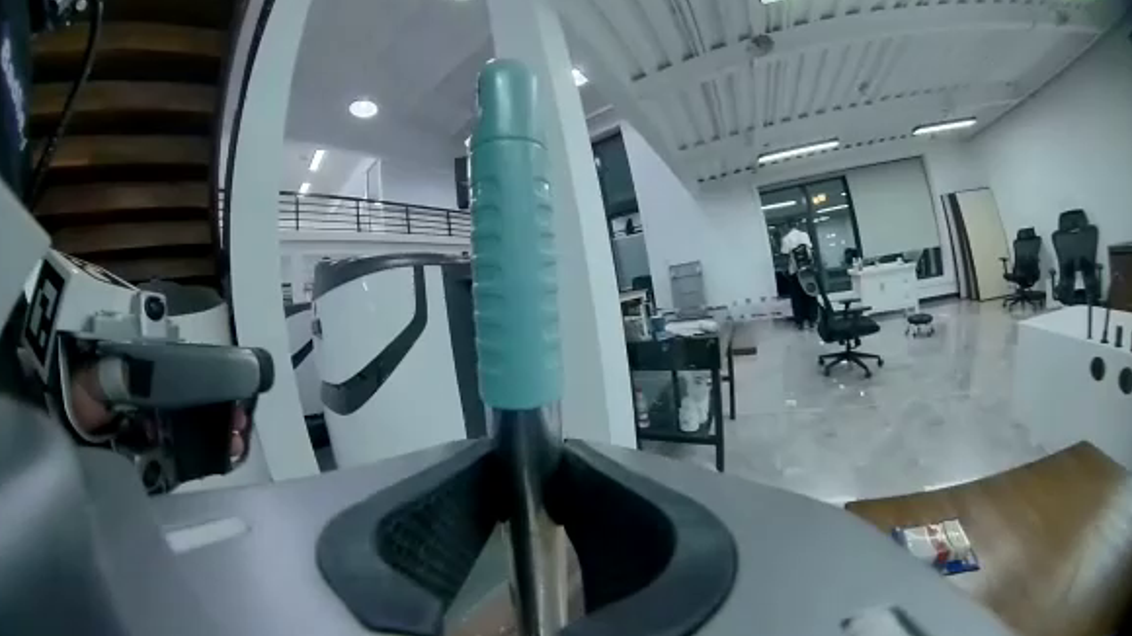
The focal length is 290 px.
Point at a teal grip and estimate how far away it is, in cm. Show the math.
Position in the image: (514, 213)
Endpoints: (472, 236), (552, 233)
Apparent span = √((552 − 472)² + (236 − 233)²) = 80 px
True span ≈ 2.4 cm
Depth = focal length × true span / apparent span = 290 × 2.4 / 80 = 8.7 cm
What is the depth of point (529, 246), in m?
0.085
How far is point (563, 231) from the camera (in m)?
0.955
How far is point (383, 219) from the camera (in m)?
6.331
